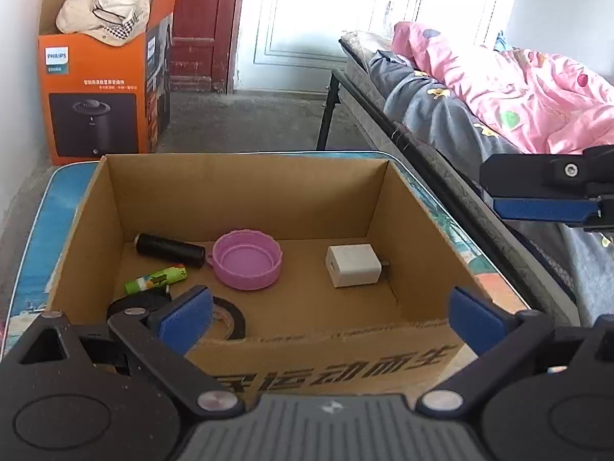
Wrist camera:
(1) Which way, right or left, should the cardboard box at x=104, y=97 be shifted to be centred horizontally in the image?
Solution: Right
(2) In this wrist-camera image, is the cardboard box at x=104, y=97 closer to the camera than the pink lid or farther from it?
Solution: Farther
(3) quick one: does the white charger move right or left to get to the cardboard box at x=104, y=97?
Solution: Left
